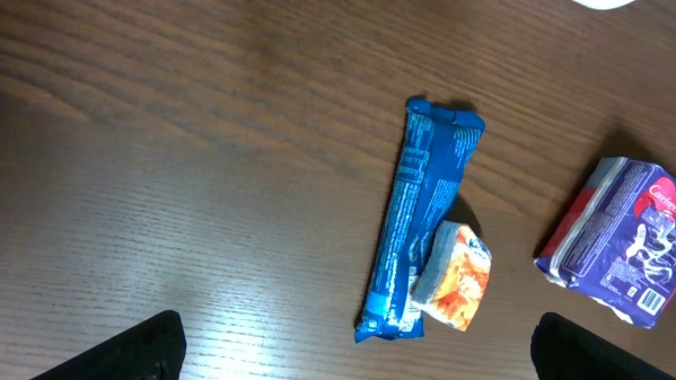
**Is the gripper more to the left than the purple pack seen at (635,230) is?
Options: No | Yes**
Yes

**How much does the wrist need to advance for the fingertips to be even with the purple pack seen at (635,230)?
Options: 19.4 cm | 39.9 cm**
19.4 cm

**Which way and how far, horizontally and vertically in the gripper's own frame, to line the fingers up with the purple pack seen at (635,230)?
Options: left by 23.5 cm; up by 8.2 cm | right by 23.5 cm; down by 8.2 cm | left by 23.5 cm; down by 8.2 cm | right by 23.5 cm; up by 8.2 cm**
right by 23.5 cm; down by 8.2 cm

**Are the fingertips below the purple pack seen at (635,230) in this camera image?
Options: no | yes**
yes

